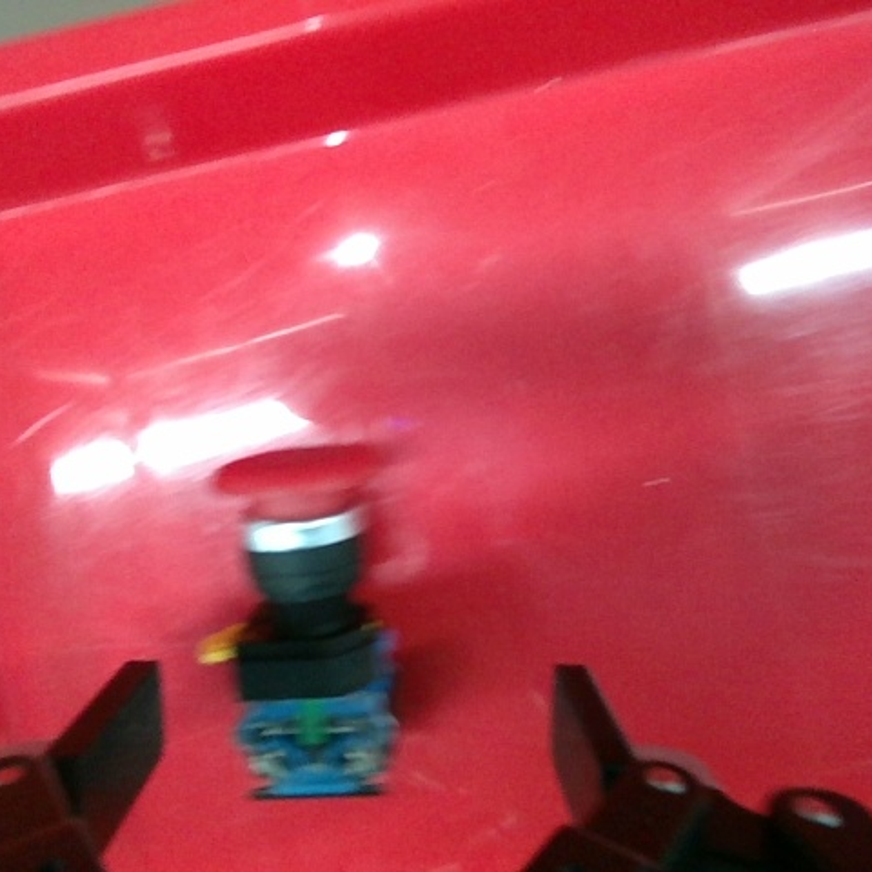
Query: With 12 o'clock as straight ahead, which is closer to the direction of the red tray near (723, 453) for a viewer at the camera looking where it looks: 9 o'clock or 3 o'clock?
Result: 3 o'clock
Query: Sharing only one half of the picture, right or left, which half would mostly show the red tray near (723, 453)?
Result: right
